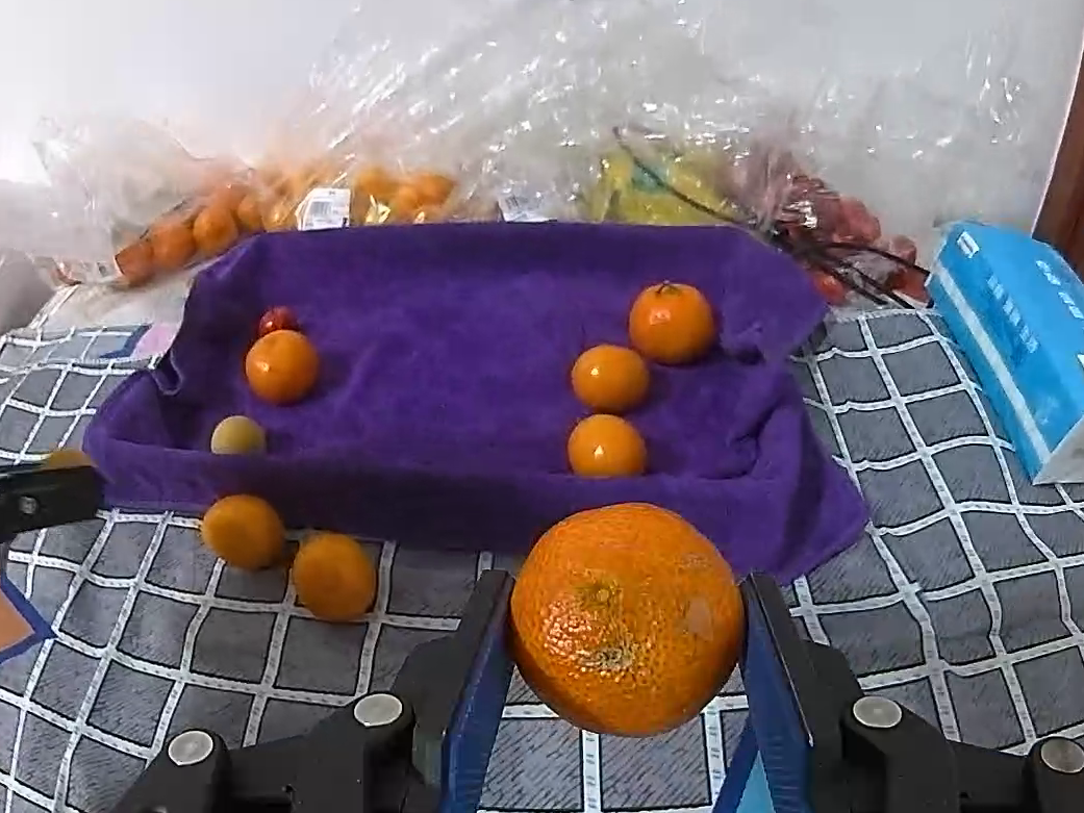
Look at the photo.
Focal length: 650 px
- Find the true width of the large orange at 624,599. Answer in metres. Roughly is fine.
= 0.04
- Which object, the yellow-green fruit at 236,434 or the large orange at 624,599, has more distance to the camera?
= yellow-green fruit
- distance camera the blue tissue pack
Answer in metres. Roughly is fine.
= 0.24
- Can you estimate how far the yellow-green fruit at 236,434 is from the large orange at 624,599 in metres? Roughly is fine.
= 0.25
